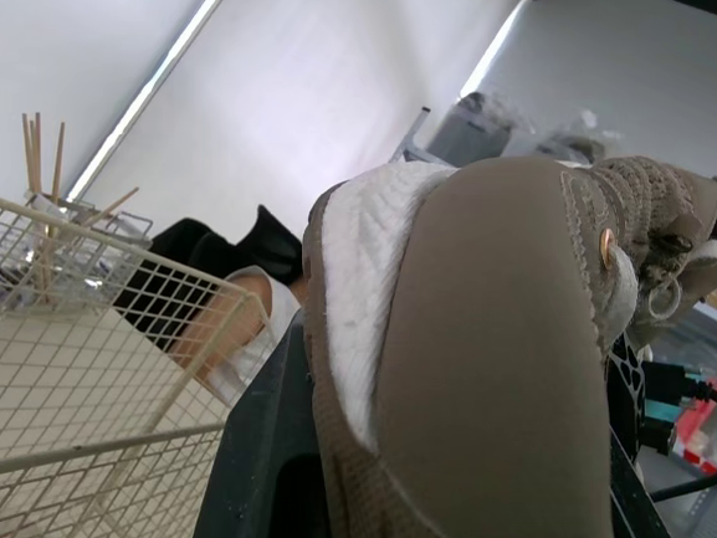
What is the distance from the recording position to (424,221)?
7.5 cm

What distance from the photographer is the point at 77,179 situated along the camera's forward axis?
948mm

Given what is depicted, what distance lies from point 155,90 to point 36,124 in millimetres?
452

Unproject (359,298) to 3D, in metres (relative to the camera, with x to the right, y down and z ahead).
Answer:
(0.000, 0.004, 0.067)

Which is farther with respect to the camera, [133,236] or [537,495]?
[133,236]

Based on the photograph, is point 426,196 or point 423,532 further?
point 426,196

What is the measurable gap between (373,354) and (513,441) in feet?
0.066

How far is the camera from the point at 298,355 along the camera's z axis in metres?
0.069

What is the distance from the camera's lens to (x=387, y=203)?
0.262 feet

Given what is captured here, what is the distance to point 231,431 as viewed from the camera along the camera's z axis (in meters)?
0.065

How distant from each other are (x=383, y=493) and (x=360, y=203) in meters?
0.044

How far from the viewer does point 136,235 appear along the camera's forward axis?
2.284 ft

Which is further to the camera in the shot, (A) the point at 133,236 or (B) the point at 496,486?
(A) the point at 133,236

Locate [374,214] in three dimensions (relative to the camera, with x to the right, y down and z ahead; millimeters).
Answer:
(3, -9, 78)

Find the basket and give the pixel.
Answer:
(77, 385)

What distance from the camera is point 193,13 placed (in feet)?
3.288

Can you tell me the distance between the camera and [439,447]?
0.060m

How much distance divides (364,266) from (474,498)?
0.107 ft
